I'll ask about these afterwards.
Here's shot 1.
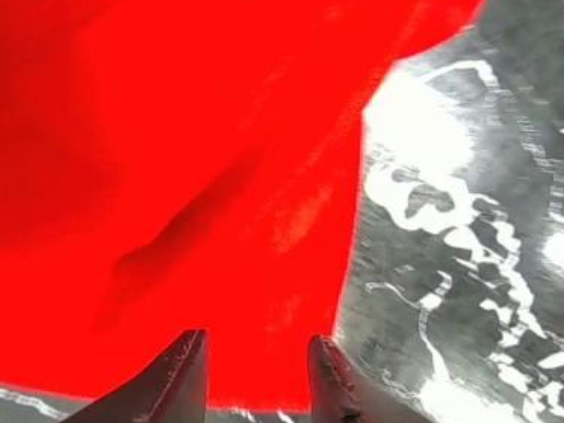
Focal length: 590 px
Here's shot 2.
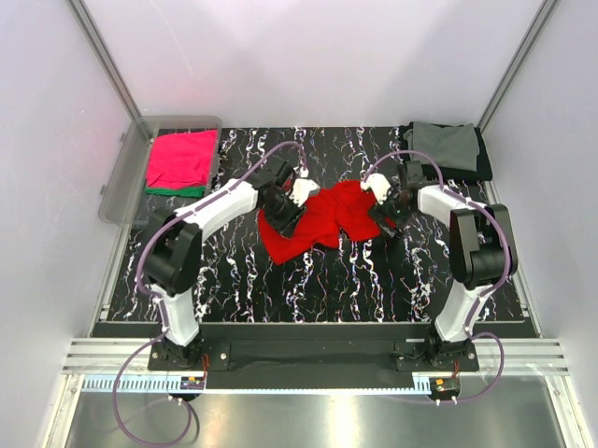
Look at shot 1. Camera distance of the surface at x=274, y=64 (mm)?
193

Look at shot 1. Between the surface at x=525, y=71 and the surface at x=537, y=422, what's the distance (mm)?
158

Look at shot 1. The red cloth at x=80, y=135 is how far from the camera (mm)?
190

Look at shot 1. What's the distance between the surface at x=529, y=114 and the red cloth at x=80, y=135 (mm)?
156

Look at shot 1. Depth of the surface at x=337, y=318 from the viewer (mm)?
228

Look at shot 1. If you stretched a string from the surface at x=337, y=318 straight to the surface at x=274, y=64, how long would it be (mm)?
98

